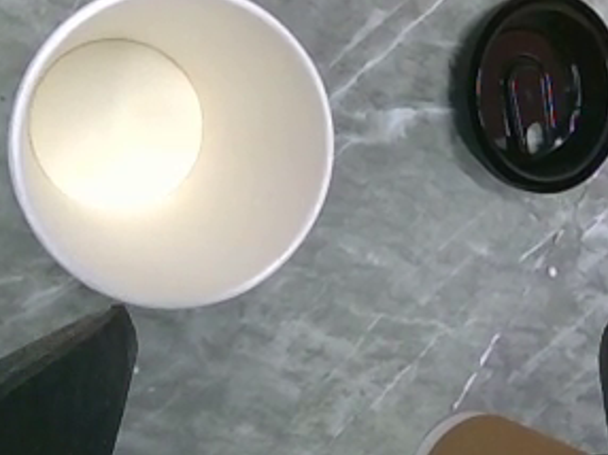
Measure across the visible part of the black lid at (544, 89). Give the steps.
Real span ≈ 8.8 cm
Edge pixels: (493, 171), (594, 13)
Span in pixels = √((594 - 493)² + (171 - 13)²) = 188 px
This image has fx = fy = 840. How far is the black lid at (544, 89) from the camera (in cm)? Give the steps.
Distance from the camera = focal length · real span / span in pixels = 840 · 8.8 / 188 = 39.3 cm
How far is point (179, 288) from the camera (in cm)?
23.6
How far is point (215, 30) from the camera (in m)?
0.252
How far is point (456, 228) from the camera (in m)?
0.389
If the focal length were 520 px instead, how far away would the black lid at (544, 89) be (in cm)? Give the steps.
Distance from the camera = focal length · real span / span in pixels = 520 · 8.8 / 188 = 24.3 cm
